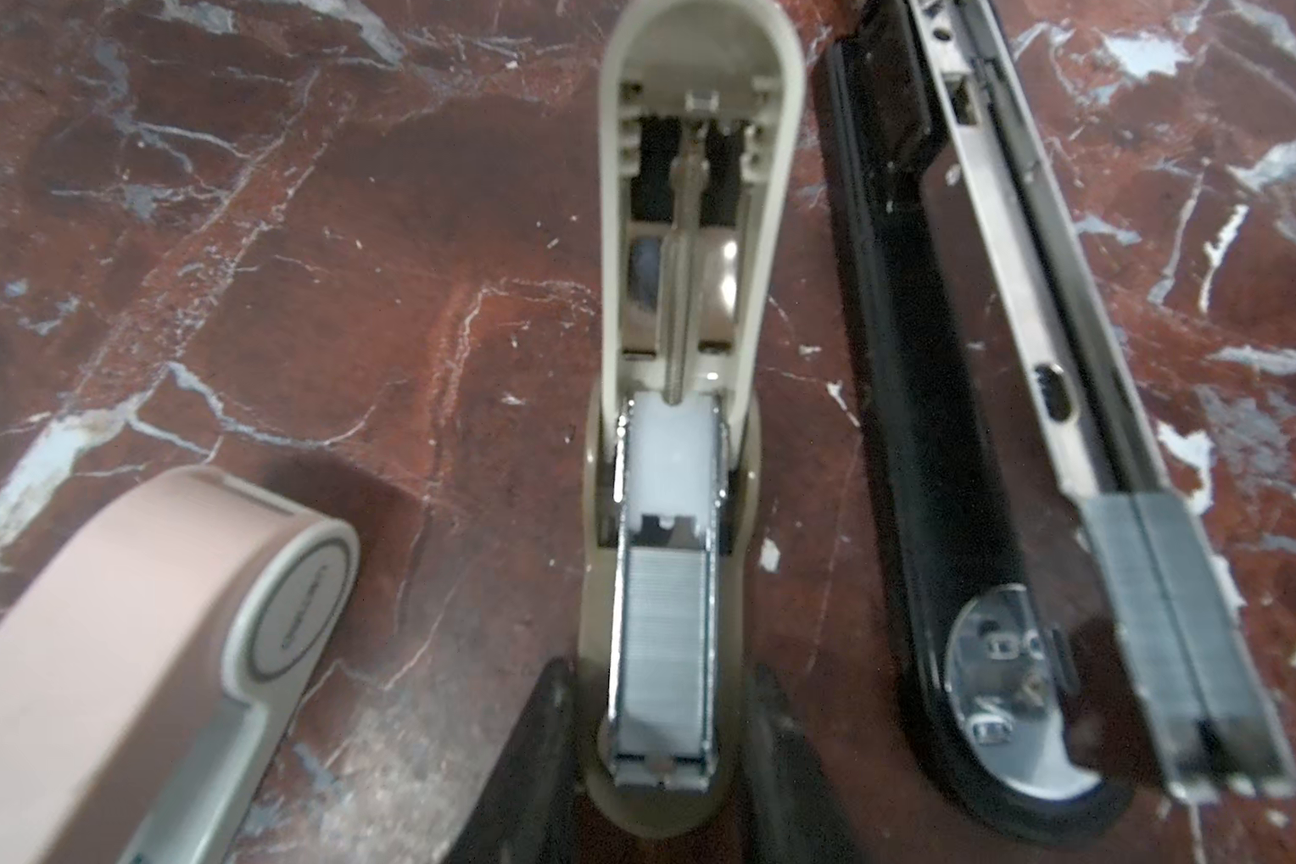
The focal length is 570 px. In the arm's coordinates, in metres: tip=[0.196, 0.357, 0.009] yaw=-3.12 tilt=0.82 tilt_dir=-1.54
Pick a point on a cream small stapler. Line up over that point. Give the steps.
Cream small stapler: at (97, 744)
Going straight down, the gripper lands at: (643, 688)
Offset right in the image ≈ -0.063 m
Offset up in the image ≈ -0.002 m
Image right, in the arm's axes = (cos(yaw), sin(yaw)) = (cos(-3.12), sin(-3.12)) = (-1.000, -0.022)
Image up, in the arm's axes = (-sin(yaw), cos(yaw)) = (0.022, -1.000)
Move = offset right × image right + offset up × image up = -0.063 × (-1.000, -0.022) + (-0.002) × (0.022, -1.000) = (0.063, 0.003) m
Goal = tip + move = (0.196, 0.357) + (0.063, 0.003) = (0.259, 0.360) m
Length of the move = √(0.063² + 0.003²) = 0.063 m
Lined up before the move (within 0.02 m)? 0.063 ≥ 0.02, so no
